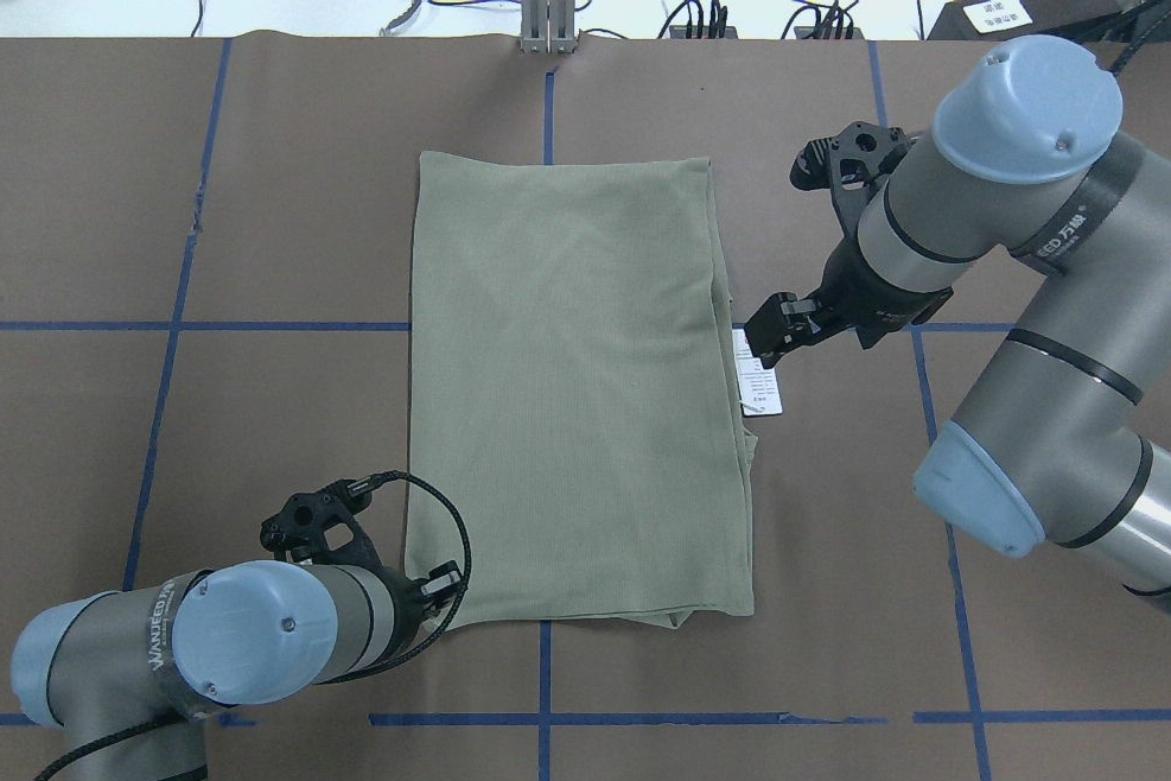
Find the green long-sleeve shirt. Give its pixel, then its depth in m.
(580, 451), 0.850 m
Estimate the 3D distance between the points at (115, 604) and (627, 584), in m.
0.45
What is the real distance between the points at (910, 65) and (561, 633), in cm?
81.5
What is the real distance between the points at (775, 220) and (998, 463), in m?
0.57
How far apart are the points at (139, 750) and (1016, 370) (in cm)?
53.0
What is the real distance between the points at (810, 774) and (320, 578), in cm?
48.9
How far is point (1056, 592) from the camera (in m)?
0.80
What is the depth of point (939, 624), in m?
0.79
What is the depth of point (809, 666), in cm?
78.3
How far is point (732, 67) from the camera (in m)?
1.03
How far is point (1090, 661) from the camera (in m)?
0.79
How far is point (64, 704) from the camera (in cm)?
47.6
